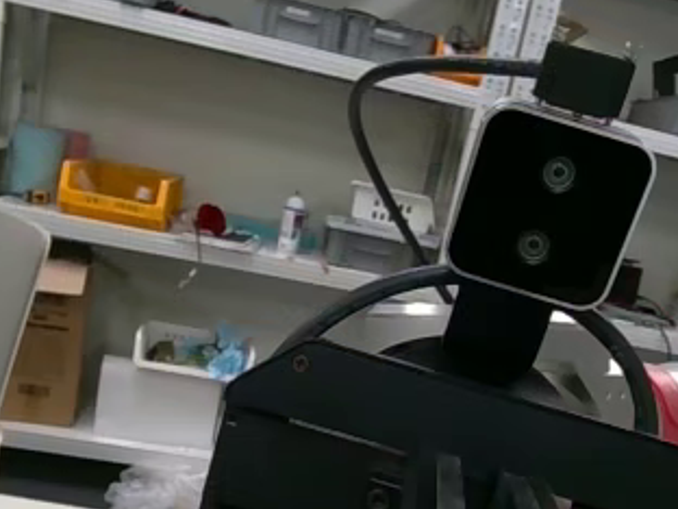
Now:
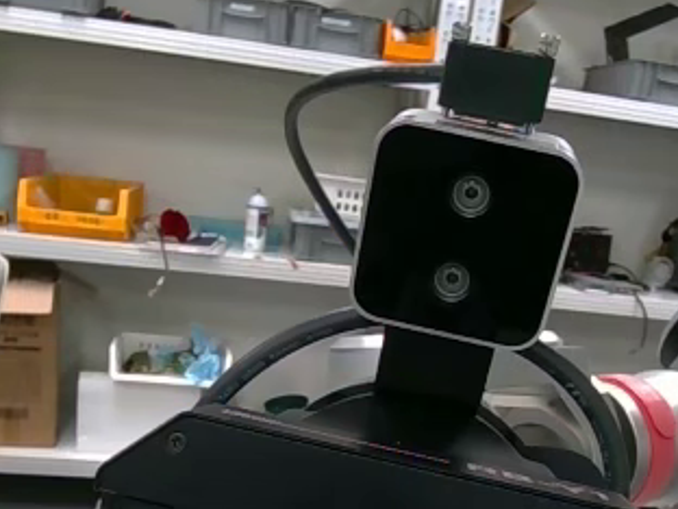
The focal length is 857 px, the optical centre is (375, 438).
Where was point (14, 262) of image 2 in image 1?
[53, 239]
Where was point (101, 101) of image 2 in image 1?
[150, 91]
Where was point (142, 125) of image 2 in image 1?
[188, 118]
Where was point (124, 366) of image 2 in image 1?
[148, 354]
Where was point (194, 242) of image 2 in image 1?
[229, 238]
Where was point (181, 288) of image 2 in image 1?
[211, 282]
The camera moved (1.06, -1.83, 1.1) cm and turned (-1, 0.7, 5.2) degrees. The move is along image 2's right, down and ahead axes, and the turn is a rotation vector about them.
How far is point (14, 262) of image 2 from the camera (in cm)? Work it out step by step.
In image 1: (53, 239)
Lens distortion: small
Corrected for the turn = (53, 239) rotated by (1, -0.7, -5.2) degrees = (22, 253)
Shift in y = 253 − 262 = -9 px, too small to triangulate
Depth ≈ 243.0 cm
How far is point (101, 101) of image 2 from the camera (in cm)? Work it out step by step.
In image 1: (150, 91)
Lens distortion: small
Corrected for the turn = (150, 91) rotated by (1, -0.7, -5.2) degrees = (106, 95)
Shift in y = 95 − 101 = -6 px, too small to triangulate
Depth ≈ 248.7 cm
